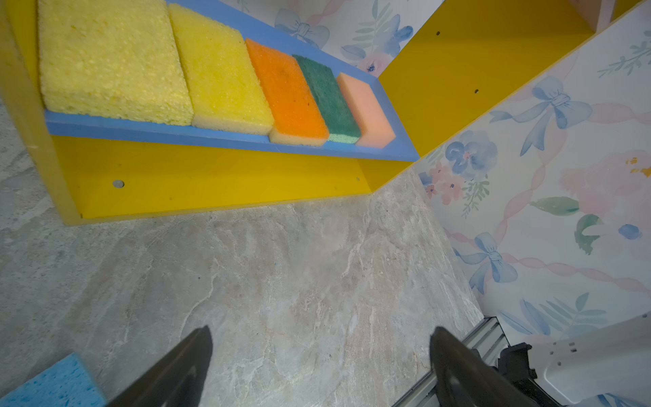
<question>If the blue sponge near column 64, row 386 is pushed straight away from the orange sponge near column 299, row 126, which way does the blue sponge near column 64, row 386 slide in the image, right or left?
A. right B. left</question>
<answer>B</answer>
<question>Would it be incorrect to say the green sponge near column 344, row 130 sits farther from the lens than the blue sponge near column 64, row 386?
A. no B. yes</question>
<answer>A</answer>
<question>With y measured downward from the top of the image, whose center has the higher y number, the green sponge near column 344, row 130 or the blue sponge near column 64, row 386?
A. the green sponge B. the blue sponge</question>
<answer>B</answer>
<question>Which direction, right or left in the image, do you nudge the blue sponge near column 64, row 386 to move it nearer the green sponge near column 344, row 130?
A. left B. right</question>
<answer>B</answer>
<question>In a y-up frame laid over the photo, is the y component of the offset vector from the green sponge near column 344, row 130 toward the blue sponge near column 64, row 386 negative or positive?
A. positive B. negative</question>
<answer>B</answer>
